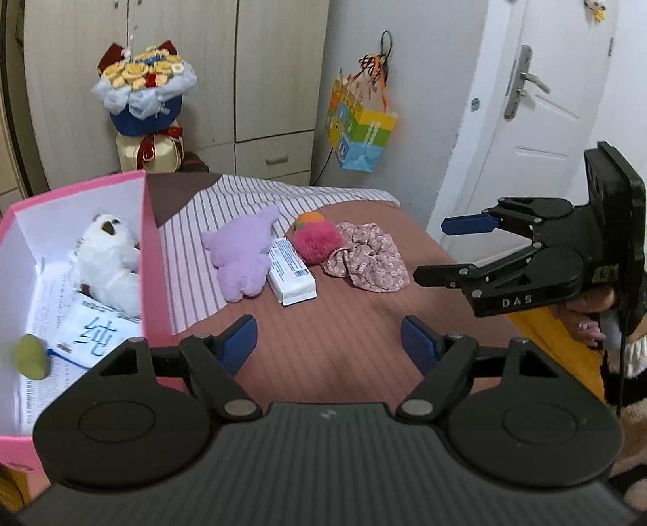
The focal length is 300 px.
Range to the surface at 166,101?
57.0 centimetres
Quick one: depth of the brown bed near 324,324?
30.1 centimetres
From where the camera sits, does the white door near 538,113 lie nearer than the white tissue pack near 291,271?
nope
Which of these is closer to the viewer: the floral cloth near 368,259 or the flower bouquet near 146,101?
the floral cloth
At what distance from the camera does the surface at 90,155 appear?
69.1 centimetres
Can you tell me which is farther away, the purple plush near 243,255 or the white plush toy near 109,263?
the purple plush
